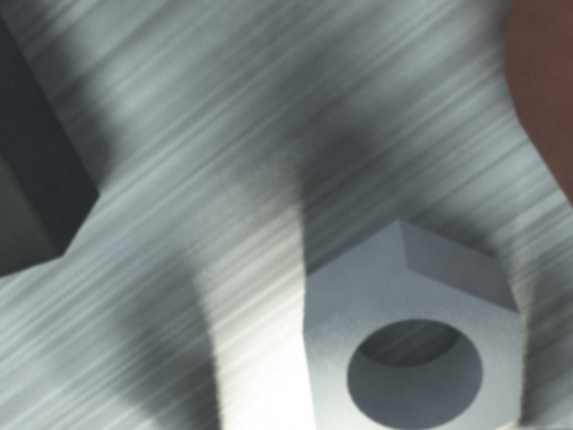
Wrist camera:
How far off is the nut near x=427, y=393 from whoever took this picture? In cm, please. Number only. 13.4
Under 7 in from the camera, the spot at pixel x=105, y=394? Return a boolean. true
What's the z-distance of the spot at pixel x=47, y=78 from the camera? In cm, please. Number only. 12.3
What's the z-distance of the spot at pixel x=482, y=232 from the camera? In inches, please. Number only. 5.1
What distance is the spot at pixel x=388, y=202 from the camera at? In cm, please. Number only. 12.9
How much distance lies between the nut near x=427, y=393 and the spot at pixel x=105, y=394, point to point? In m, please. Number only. 0.056
